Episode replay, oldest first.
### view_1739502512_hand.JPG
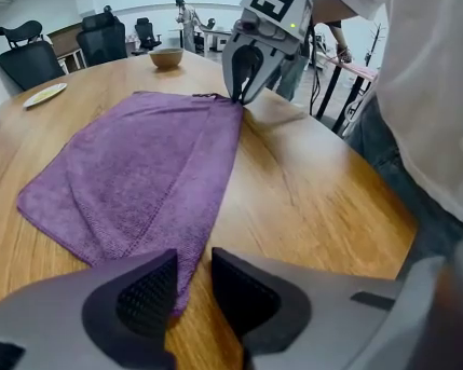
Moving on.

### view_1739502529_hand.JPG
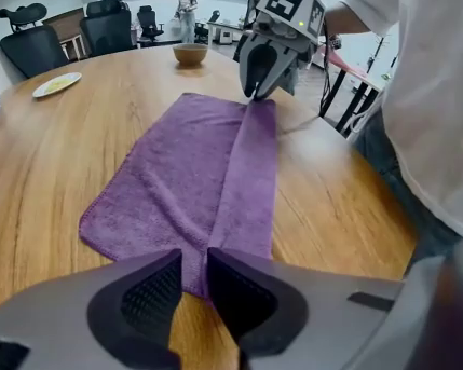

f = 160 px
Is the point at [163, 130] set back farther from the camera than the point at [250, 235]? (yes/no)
Yes.
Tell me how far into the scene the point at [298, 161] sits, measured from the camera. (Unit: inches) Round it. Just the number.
9
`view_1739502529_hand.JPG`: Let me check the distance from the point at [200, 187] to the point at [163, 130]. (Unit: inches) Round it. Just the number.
4
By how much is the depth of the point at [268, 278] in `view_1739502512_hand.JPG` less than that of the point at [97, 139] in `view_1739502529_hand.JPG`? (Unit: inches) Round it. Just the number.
4
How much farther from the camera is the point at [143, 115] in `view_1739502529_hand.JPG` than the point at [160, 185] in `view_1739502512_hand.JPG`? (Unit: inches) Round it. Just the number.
3
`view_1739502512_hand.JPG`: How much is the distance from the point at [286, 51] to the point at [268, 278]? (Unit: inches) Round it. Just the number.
11
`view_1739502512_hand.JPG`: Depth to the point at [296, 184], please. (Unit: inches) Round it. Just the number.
7
